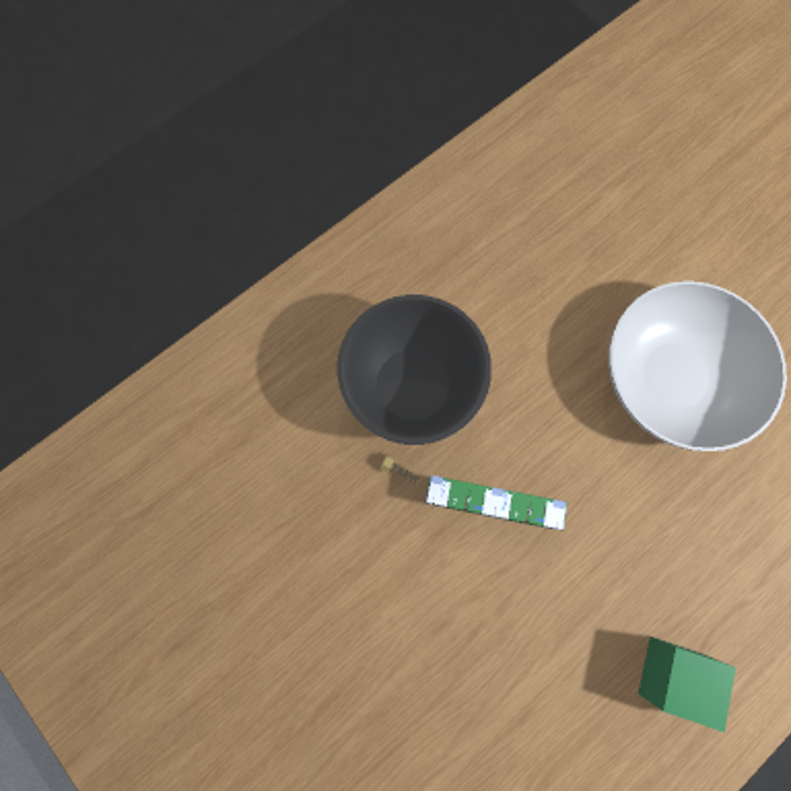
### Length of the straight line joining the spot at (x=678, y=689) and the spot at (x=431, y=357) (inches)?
15

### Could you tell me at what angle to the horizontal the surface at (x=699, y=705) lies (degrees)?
0

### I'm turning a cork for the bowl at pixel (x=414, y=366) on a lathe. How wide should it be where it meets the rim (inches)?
5

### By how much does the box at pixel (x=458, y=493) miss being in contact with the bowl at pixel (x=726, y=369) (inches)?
4

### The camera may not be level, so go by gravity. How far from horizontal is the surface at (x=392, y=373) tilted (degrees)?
1

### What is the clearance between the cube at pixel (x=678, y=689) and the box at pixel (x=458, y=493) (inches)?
5

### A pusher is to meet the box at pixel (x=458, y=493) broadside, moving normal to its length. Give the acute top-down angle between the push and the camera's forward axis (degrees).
11

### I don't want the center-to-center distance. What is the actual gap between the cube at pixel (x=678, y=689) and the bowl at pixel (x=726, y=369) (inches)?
7

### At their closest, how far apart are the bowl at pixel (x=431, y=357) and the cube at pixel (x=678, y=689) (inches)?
10

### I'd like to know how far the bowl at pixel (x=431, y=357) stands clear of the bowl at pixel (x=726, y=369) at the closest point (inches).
5

